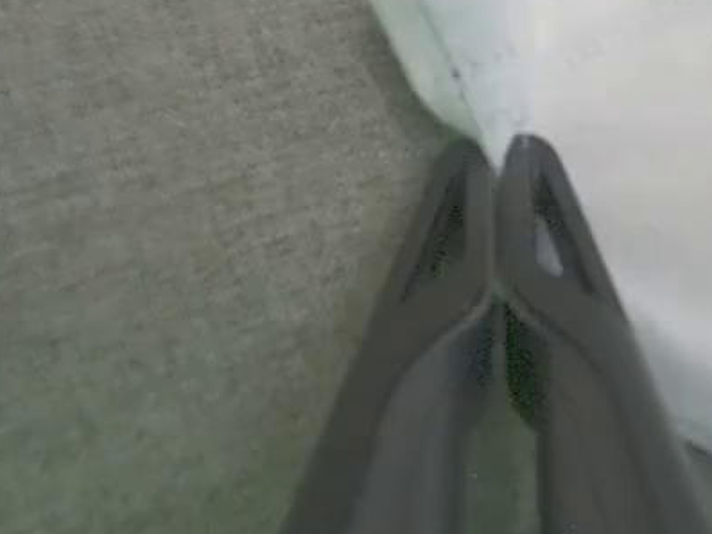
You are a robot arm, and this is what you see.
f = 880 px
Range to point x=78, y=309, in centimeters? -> The camera is separated from point x=78, y=309 by 9.1 centimeters.
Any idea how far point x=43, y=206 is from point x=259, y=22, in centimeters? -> Measured point to point, point x=43, y=206 and point x=259, y=22 are 3.0 centimeters apart.
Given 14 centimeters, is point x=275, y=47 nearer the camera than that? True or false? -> True
